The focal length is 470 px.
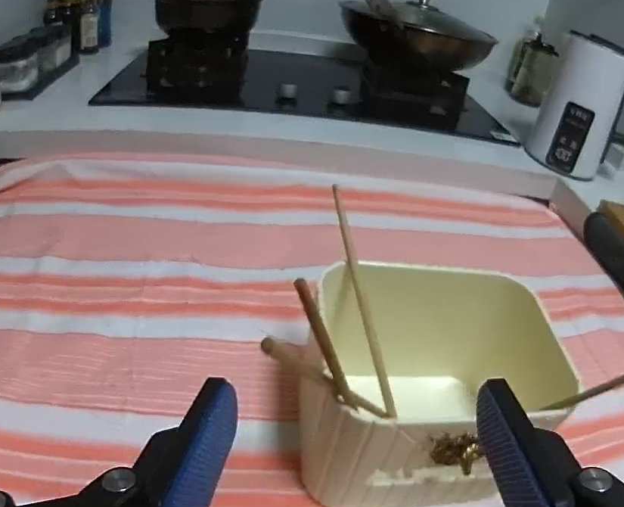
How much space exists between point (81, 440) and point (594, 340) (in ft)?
1.702

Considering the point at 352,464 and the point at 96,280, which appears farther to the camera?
the point at 96,280

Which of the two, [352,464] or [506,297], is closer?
[352,464]

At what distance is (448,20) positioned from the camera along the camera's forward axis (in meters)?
0.806

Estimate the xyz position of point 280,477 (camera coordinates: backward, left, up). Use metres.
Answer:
(-0.308, 0.025, -0.160)

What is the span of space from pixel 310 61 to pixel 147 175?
1.843ft

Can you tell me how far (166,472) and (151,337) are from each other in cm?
33.2

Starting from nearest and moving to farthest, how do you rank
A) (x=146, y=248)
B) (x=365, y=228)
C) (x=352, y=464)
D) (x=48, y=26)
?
(x=352, y=464) → (x=146, y=248) → (x=365, y=228) → (x=48, y=26)

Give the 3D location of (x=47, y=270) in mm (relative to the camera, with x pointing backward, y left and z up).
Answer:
(-439, 281, -16)

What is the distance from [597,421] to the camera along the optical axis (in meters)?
0.367

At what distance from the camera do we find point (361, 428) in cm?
22.3

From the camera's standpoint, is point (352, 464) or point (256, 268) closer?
point (352, 464)

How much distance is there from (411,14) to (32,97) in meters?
0.693

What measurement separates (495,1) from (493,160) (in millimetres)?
647

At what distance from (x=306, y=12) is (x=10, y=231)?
2.881 ft

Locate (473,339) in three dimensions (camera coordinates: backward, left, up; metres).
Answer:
(-0.360, -0.131, -0.070)

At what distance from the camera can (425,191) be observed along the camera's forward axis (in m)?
0.665

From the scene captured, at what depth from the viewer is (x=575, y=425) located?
14.28 inches

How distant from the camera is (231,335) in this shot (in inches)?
16.19

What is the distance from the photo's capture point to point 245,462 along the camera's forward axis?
0.314 m

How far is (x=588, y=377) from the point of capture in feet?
1.353

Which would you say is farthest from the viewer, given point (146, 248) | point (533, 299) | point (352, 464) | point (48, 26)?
point (48, 26)

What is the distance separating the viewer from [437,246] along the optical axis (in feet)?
1.869
